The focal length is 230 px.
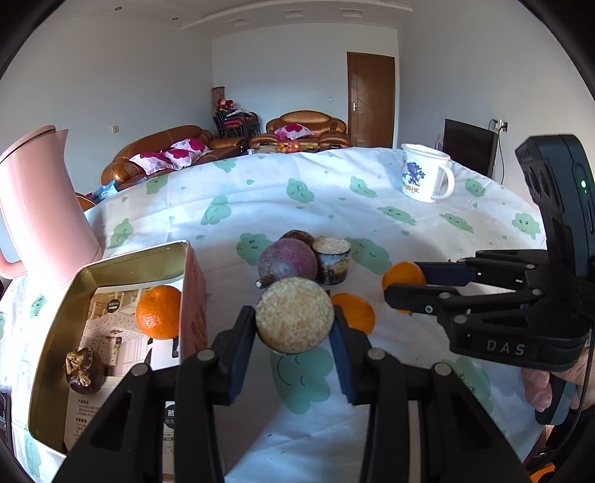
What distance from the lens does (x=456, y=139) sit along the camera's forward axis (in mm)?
1311

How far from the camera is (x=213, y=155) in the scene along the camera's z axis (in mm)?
2589

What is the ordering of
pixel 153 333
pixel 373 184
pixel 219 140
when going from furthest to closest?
pixel 219 140
pixel 373 184
pixel 153 333

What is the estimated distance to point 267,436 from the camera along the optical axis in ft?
0.343

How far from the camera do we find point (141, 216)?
318 millimetres

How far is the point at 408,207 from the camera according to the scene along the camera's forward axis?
13.61 inches

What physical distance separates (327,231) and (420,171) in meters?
0.223

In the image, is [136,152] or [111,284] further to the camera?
[136,152]

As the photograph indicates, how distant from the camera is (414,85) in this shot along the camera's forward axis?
2451mm

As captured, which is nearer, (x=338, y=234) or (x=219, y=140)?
(x=338, y=234)

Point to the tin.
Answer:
(55, 334)

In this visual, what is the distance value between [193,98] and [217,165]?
398.4cm

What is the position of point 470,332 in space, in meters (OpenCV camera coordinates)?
(0.077, 0.034, 0.071)

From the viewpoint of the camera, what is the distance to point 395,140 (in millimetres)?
3627

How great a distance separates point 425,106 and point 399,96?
1.059 meters

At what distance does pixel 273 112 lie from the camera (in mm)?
3652

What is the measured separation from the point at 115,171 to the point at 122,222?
2224mm

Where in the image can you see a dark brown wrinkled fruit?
(83, 371)

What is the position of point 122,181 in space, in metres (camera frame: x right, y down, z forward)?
(-1.694, -0.729, 1.731)

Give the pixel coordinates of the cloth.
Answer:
[372, 207]
